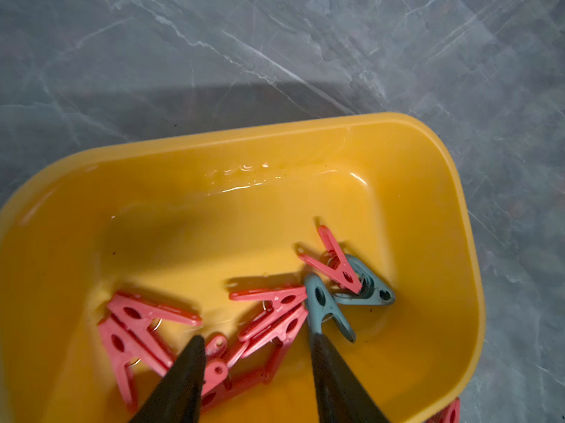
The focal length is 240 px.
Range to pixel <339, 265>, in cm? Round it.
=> Approx. 19 cm.
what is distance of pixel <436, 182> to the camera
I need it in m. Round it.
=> Approx. 0.16 m.
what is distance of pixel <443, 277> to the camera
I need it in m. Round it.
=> Approx. 0.17 m.
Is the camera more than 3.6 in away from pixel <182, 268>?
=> Yep.
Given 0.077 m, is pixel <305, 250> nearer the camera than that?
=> Nope.
